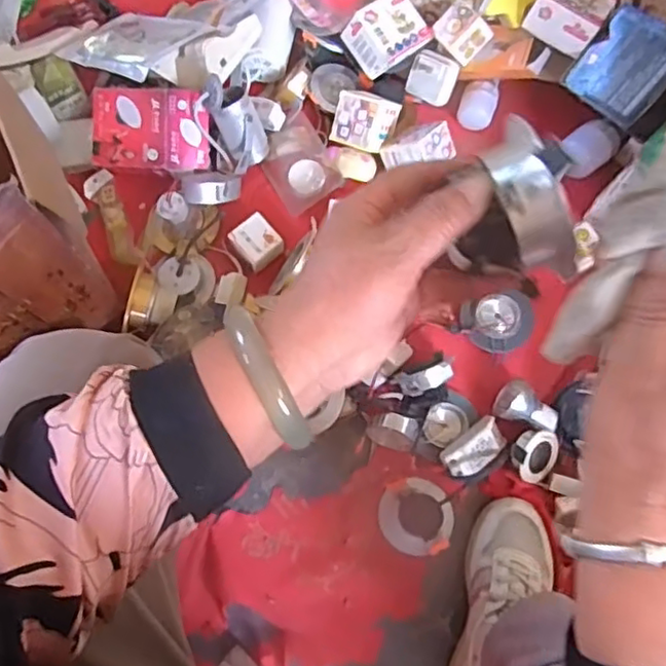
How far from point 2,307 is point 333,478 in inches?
17.28

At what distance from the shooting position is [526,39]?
0.88 meters

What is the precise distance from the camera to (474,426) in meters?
0.83

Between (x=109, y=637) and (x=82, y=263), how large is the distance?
0.40 metres

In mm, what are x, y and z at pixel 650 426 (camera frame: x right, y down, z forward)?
(112, 33, 252)

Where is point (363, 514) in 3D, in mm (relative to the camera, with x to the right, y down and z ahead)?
(30, 219, 807)

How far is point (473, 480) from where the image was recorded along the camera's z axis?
0.81 metres

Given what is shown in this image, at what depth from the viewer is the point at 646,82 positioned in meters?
0.82

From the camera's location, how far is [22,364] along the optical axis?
0.38 m

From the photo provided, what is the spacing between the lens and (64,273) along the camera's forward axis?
0.63m

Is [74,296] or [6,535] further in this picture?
[74,296]

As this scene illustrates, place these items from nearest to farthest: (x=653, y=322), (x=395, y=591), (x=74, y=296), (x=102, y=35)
(x=653, y=322) < (x=74, y=296) < (x=395, y=591) < (x=102, y=35)

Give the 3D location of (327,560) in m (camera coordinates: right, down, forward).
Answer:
(-0.013, 0.271, 0.794)

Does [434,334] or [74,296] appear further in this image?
[434,334]

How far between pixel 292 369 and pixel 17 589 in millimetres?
152

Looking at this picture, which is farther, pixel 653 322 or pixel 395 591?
pixel 395 591

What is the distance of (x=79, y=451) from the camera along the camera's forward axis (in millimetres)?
286

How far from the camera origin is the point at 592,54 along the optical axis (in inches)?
33.74

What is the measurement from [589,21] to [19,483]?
838mm

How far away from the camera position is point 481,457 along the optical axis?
0.80 m

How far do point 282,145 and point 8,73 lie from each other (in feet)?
1.26

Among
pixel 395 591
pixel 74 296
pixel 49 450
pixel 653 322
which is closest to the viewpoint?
pixel 653 322

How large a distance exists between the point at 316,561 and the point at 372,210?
0.58m
